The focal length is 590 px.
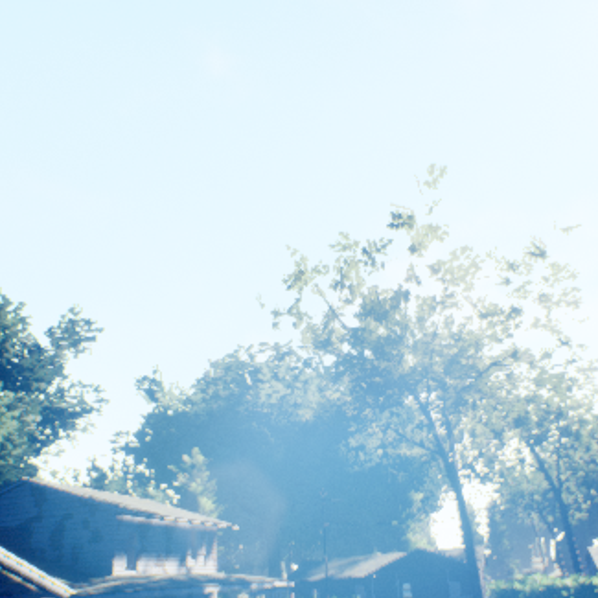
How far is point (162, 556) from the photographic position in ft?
101

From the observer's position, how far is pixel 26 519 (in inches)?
1178

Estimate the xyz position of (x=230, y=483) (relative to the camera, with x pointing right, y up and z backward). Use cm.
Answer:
(-870, -2507, -7722)

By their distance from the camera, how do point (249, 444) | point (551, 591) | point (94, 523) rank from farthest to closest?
point (249, 444)
point (551, 591)
point (94, 523)

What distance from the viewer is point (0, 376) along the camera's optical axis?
46117mm

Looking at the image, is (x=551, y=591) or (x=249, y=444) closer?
(x=551, y=591)

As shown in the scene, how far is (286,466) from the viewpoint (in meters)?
77.1

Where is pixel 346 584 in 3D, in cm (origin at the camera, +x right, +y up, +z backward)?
(528, -3102, -5968)

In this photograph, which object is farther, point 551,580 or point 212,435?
point 212,435

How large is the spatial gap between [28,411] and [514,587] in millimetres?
39612

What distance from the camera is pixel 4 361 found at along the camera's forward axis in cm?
4613

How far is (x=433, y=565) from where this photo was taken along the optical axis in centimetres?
5304

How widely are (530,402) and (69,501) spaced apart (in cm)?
4566

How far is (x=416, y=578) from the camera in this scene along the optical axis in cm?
5747

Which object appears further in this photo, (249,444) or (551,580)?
(249,444)

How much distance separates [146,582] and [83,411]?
2670 centimetres

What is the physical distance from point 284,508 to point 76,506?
49807 millimetres

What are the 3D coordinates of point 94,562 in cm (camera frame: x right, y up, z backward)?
(-951, -1266, -2768)

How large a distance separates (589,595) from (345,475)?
36645 millimetres

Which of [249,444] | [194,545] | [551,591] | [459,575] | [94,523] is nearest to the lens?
[94,523]

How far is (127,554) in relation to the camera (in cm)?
2875

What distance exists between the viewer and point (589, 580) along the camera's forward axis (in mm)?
42659

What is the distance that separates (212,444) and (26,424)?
140ft
